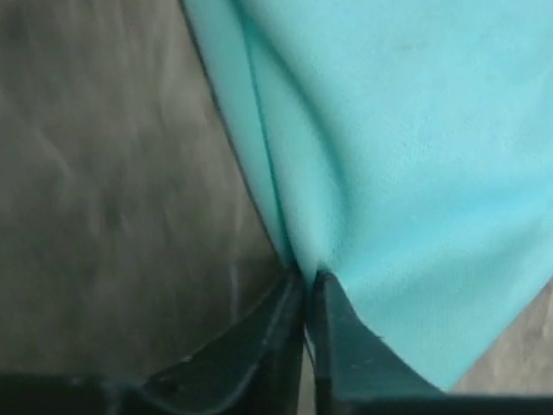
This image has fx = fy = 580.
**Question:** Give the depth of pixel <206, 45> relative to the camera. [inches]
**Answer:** 4.8 in

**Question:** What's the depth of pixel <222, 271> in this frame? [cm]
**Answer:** 13.9 cm

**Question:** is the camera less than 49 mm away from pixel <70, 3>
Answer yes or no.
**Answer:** no

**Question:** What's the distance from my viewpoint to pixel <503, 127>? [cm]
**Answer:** 18.8 cm

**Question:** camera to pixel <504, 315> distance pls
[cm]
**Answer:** 20.7 cm

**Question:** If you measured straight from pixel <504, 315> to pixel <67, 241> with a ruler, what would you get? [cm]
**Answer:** 15.9 cm

